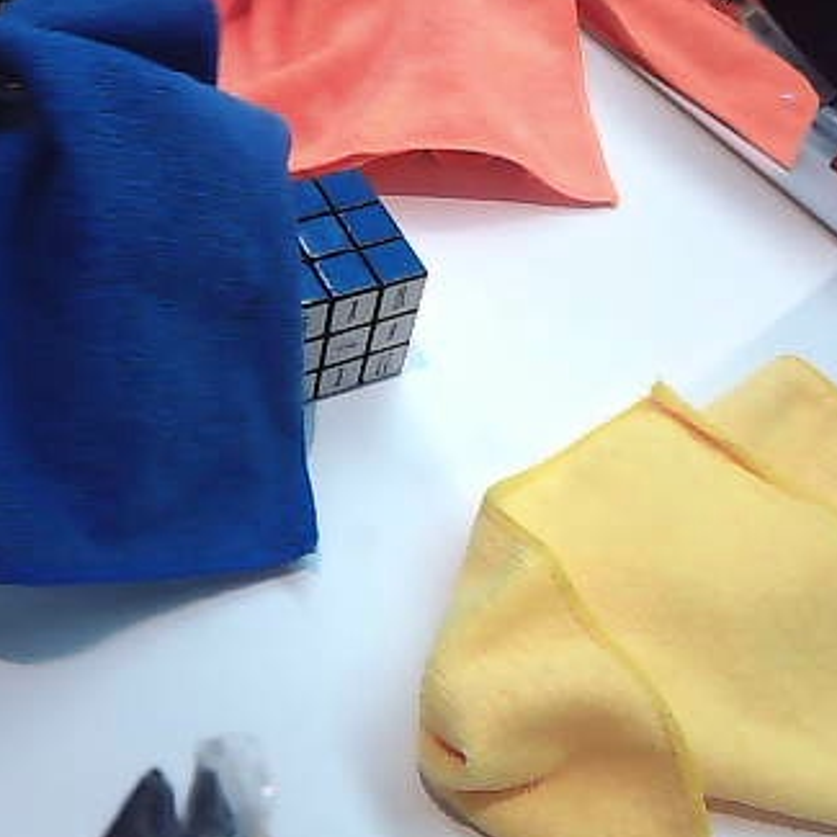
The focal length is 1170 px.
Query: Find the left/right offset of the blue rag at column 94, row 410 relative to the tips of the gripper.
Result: 51 mm to the left
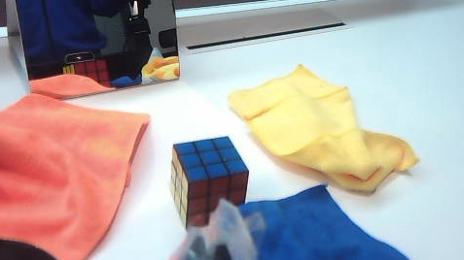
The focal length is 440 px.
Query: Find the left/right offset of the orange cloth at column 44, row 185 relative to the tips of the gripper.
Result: 183 mm to the left
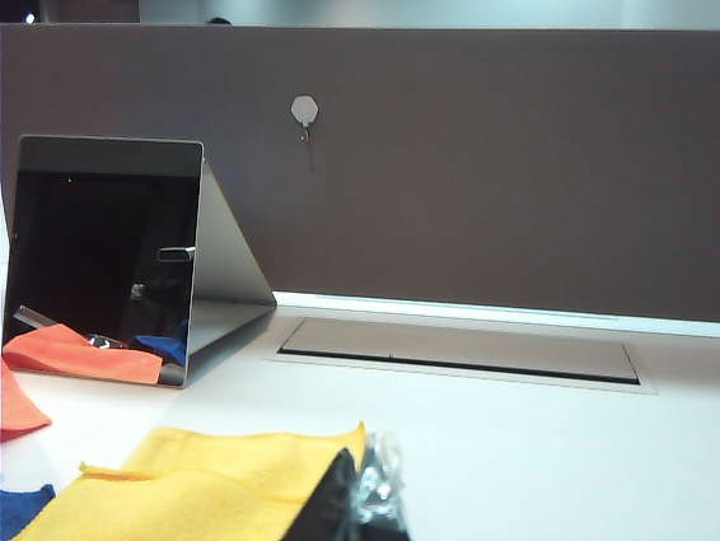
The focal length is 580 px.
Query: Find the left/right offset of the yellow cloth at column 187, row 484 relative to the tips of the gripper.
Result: 137 mm to the left
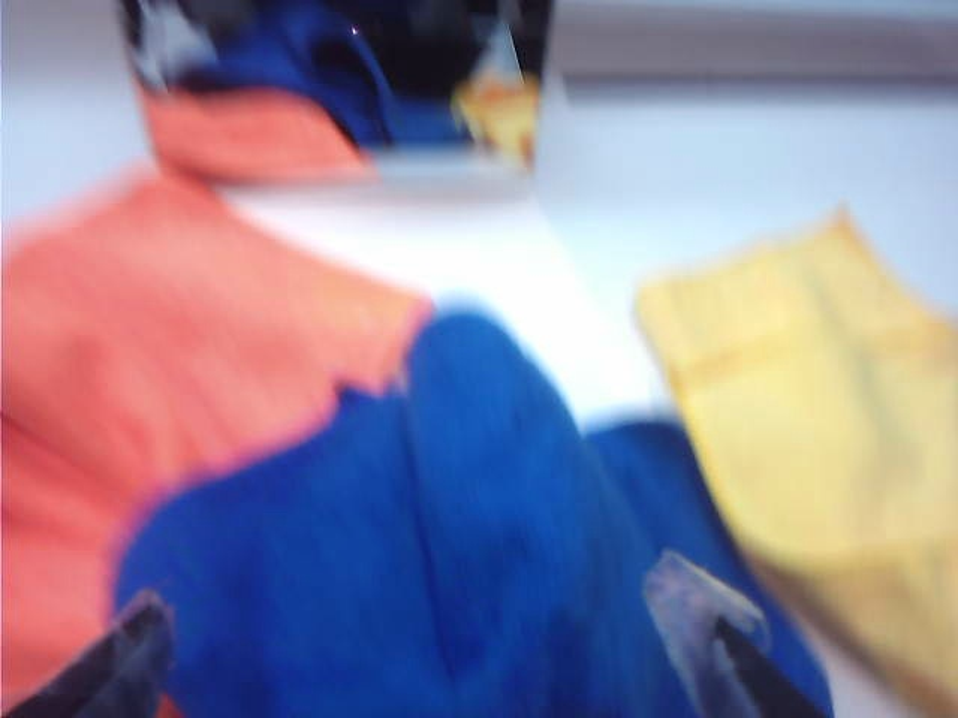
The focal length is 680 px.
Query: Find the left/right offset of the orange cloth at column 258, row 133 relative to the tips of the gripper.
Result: 109 mm to the left
